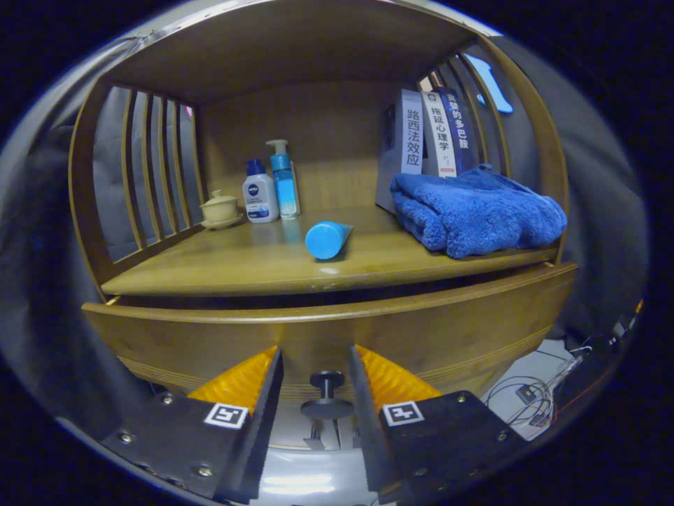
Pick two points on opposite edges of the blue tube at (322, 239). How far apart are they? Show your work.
True size: about 3.5 cm
Endpoints: (304, 236), (345, 245)
Size in the image = sqrt((345 - 304)^2 + (245 - 236)^2) = 42 px
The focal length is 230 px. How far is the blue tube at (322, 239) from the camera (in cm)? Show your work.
Depth = focal length * true size / size in the image = 230 * 3.5 / 42 = 19.2 cm
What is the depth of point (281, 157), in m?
0.375
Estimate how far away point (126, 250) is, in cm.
47.9
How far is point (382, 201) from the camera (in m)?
0.426
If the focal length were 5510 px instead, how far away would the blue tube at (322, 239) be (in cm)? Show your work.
Depth = focal length * true size / size in the image = 5510 * 3.5 / 42 = 459.2 cm
